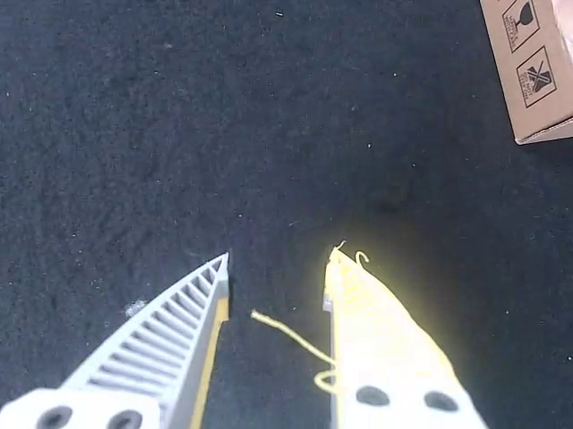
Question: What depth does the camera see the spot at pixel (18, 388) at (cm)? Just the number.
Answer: 20.5

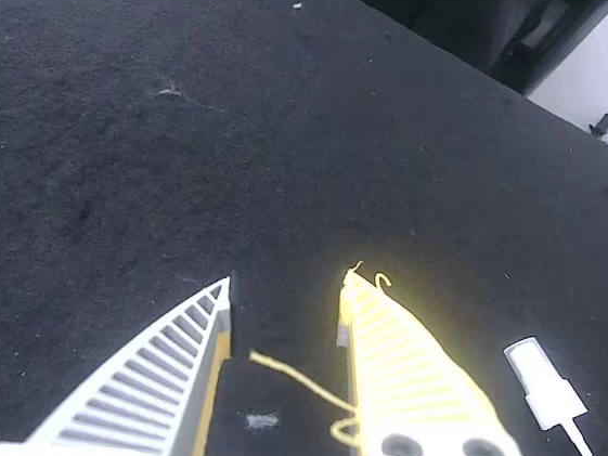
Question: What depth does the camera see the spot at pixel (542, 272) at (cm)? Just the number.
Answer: 31.1

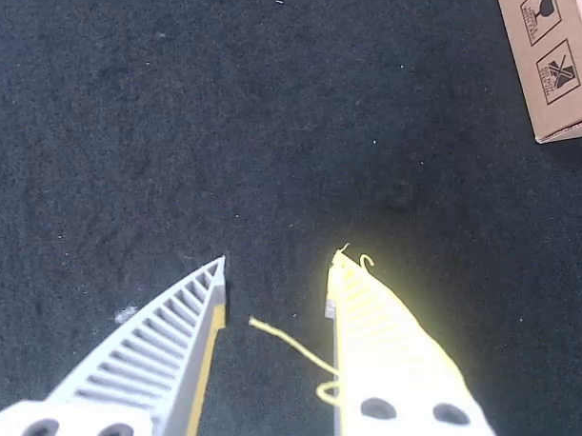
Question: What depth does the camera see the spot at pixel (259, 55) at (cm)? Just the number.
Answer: 23.2

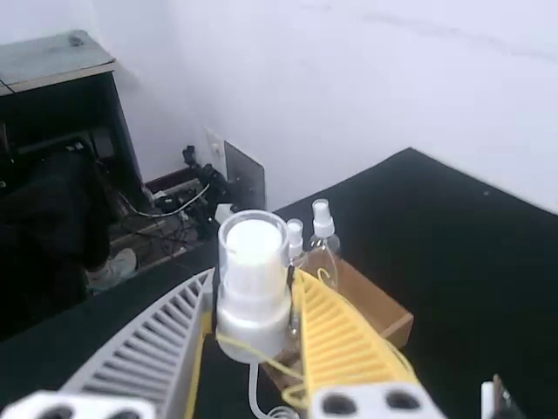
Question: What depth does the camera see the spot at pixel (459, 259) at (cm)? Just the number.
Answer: 57.3

